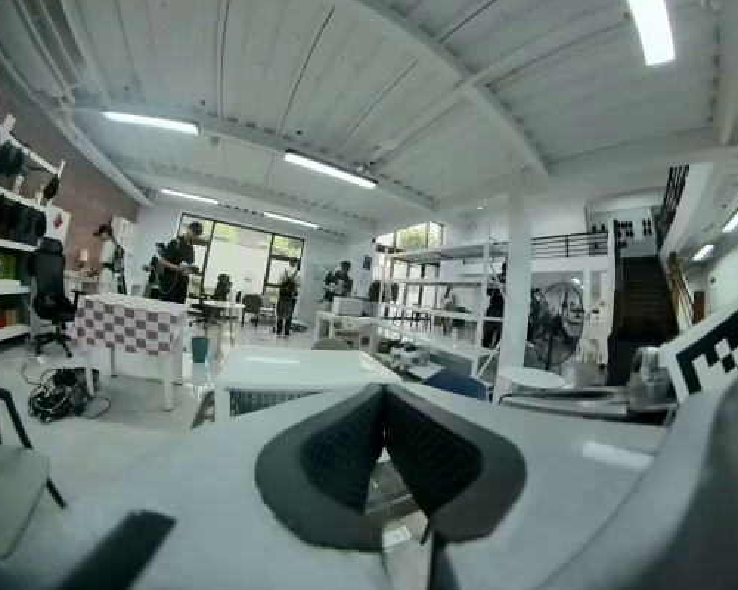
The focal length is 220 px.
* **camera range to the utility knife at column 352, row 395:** not found
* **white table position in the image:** column 297, row 373
